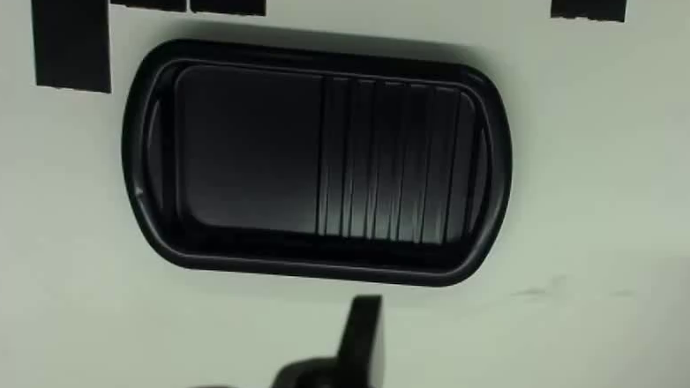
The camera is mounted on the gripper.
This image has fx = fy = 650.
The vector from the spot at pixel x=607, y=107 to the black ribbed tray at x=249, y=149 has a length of 25.4 cm.
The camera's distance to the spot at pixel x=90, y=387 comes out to 53.2 cm.
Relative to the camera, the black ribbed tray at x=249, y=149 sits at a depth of 47.2 cm.
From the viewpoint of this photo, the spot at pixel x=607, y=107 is 44.0 cm away.
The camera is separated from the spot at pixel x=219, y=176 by 48.0 cm.
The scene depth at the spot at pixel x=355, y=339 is 13.2 cm.
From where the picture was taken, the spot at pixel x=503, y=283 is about 47.7 cm away.
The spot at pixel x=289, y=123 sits 46.4 cm from the camera.
